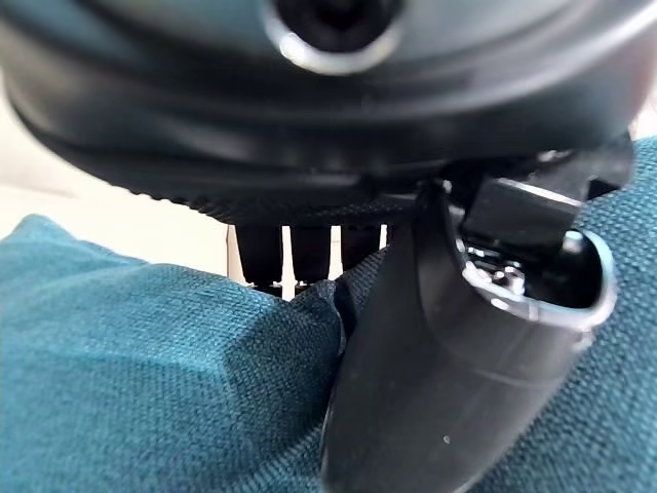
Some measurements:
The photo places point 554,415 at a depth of 0.07 metres.
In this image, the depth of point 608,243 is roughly 0.08 metres.
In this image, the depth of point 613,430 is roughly 0.07 metres.
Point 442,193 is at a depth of 0.07 metres.
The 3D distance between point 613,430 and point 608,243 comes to 0.05 metres.
